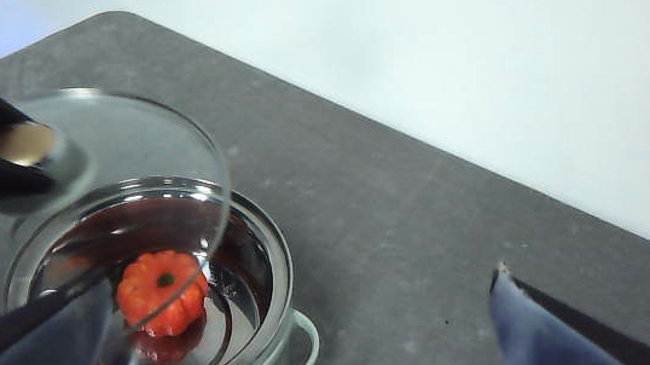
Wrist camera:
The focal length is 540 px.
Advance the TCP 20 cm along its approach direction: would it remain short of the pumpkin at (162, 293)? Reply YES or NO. YES
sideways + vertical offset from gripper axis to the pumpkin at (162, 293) 12.5 cm left / 20.2 cm down
